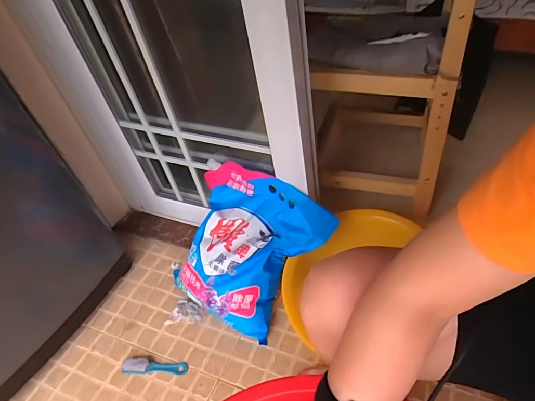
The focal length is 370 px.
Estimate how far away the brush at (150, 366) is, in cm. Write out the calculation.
Edge pixels: (121, 365), (188, 366)
Physical span across the view ≈ 15.9 cm
Span in pixels = √((188 − 121)² + (366 − 365)²) = 67 px
Depth = focal length × physical span ÷ span in pixels = 370 × 15.9 ÷ 67 = 87.8 cm
